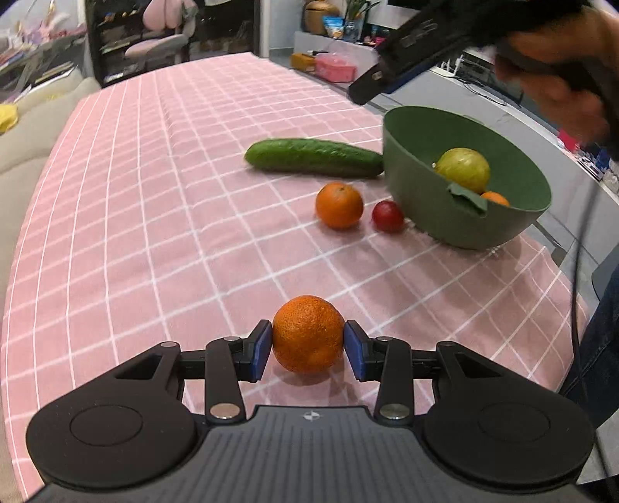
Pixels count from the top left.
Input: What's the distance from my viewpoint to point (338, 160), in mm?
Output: ~303 mm
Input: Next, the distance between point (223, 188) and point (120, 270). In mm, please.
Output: ~140 mm
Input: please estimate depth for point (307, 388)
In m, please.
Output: ~0.174 m
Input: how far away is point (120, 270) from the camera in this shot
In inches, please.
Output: ~8.7 in
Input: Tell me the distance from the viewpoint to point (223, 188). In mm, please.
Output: ~298 mm
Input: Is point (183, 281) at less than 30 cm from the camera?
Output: Yes
